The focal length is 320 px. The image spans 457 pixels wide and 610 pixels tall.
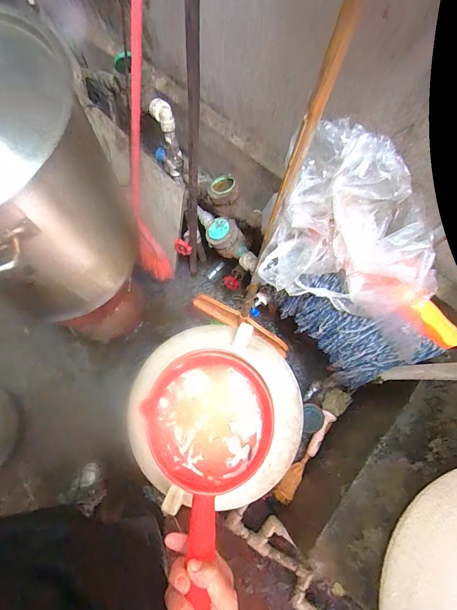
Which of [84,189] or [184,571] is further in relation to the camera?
[84,189]

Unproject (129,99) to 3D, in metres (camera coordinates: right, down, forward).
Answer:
(-0.225, -0.464, 0.719)

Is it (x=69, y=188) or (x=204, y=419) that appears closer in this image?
(x=69, y=188)

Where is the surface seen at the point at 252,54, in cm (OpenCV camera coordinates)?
(4.5, -46.3, 58.9)

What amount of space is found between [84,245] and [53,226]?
0.254 feet

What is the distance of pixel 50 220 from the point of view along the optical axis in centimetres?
45.2

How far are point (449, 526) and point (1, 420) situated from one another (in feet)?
3.736

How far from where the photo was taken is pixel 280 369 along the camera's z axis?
2.151 feet

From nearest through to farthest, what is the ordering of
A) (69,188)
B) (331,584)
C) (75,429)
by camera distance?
(69,188), (331,584), (75,429)

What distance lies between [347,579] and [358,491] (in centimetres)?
15.3

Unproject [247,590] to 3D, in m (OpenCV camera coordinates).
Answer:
(0.052, 0.769, 0.855)

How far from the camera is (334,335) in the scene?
658 millimetres

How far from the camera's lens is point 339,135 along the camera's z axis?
45.6 cm

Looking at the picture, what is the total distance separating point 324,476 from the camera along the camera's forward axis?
2.500 feet

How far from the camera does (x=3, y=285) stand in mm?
503

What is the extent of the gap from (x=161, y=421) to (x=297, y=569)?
0.640 metres

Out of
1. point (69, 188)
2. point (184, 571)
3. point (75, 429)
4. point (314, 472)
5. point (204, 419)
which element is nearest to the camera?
point (184, 571)

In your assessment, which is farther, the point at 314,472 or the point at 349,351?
the point at 314,472

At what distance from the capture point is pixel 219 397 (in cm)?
51.8

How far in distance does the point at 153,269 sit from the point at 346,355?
697 millimetres

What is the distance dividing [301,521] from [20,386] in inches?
35.74

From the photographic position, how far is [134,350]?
1.100 meters

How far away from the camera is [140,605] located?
51.4 cm
